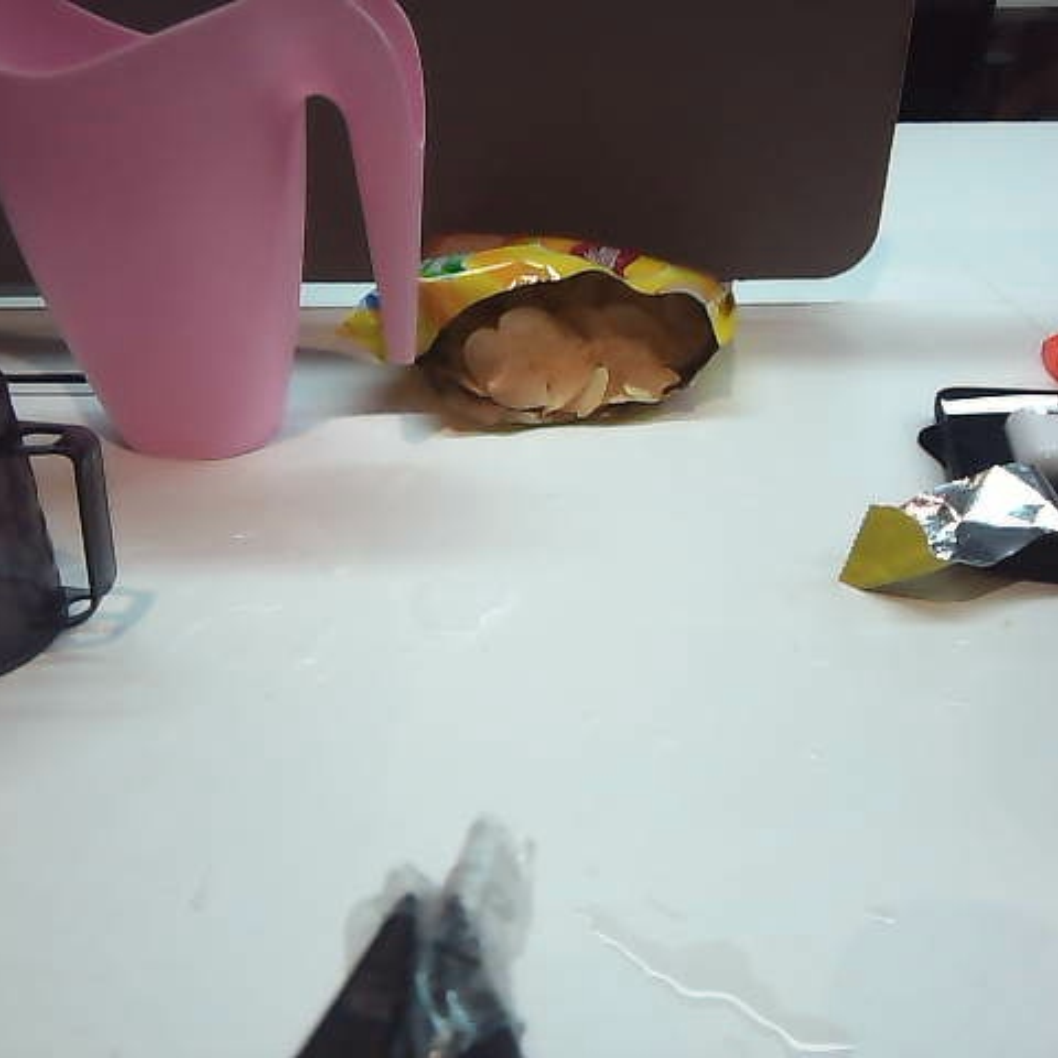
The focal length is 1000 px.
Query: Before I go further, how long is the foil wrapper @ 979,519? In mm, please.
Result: About 88 mm
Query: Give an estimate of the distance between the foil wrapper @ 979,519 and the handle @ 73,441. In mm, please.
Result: About 341 mm
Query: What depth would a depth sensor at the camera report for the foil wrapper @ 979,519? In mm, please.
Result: About 395 mm
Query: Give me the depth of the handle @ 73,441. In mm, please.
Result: About 354 mm
